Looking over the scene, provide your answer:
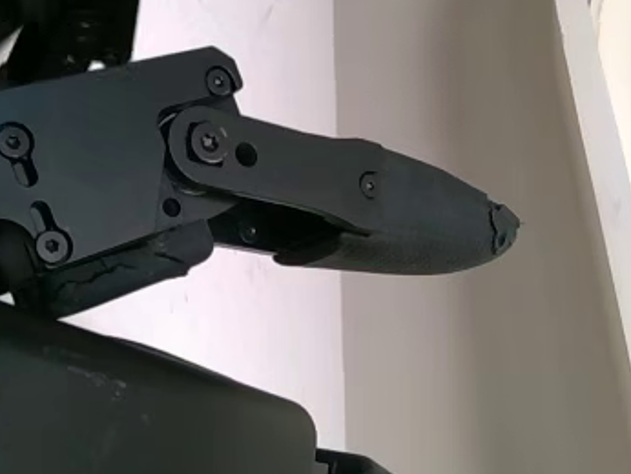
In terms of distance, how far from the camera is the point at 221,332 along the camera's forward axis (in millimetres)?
420

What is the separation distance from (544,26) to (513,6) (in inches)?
1.86

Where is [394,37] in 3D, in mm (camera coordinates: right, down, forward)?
(96, -246, 888)

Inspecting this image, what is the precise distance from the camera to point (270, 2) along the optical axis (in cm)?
55.0

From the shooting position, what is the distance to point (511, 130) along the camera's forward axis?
79.8 centimetres

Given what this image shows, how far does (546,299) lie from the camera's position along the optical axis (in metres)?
0.72

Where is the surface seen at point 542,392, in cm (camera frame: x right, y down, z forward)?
(21.4, 14.8, 69.9)

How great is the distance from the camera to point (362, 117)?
86.9 cm

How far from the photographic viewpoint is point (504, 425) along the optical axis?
0.70 m

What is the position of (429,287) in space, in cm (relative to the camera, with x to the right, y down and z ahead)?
(11.9, 5.3, 77.0)

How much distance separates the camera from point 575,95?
0.66 metres

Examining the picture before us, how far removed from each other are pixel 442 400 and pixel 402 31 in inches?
17.51

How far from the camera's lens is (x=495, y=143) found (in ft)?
2.62

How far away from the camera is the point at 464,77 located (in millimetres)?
839
